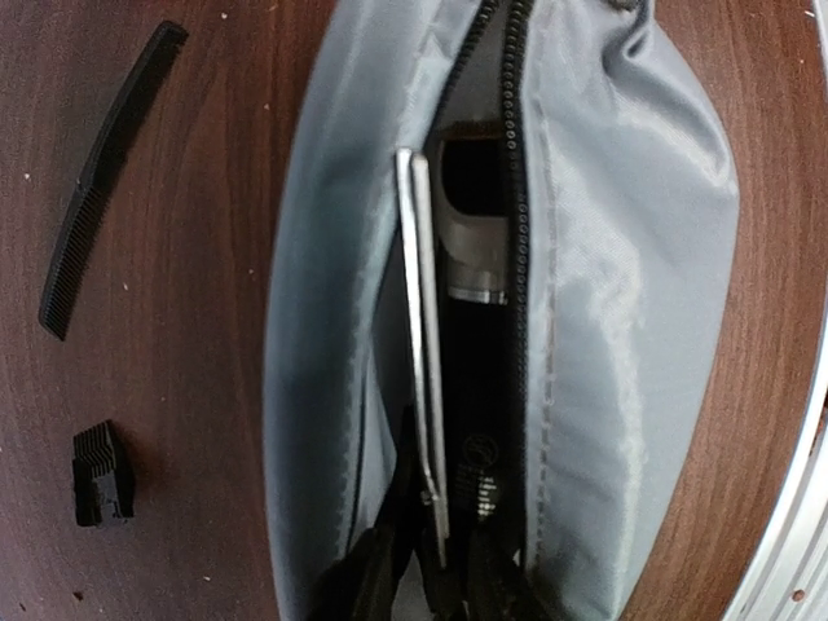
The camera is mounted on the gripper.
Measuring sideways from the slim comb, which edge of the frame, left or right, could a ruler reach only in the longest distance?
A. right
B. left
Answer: A
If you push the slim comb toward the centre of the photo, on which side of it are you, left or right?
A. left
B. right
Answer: A
